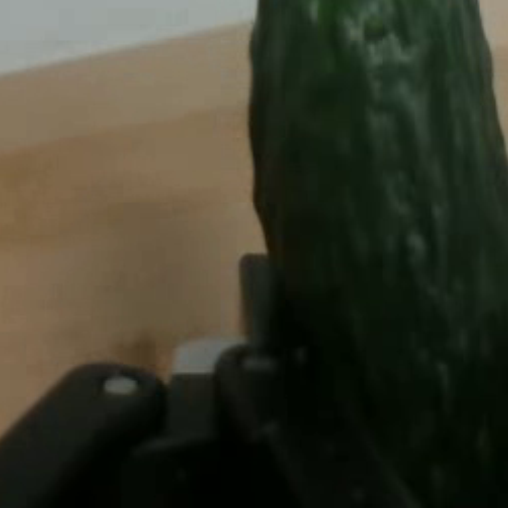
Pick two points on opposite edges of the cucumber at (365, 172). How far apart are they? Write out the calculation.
True span ≈ 3.1 cm
Endpoints: (254, 185), (507, 157)
Apparent span = sqrt((507 - 254)^2 + (185 - 157)^2) = 255 px
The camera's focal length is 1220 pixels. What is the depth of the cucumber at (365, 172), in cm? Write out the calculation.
Depth = focal length * true span / apparent span = 1220 * 3.1 / 255 = 14.8 cm
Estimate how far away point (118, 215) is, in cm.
28.4
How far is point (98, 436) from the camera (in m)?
0.122
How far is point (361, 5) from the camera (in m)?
0.141
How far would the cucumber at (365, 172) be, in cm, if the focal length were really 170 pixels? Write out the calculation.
Depth = focal length * true span / apparent span = 170 * 3.1 / 255 = 2.1 cm
